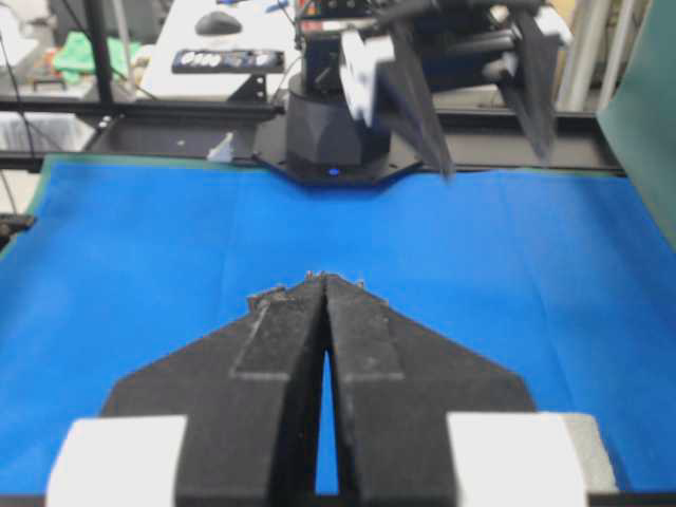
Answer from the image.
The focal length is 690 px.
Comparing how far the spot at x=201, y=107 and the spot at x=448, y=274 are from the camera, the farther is the spot at x=201, y=107.
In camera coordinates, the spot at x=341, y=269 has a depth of 644 millimetres.
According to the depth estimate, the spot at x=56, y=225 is 692 millimetres from the camera.
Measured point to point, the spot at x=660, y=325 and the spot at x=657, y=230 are 168 millimetres apart.
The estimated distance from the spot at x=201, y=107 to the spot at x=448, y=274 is 445 millimetres.
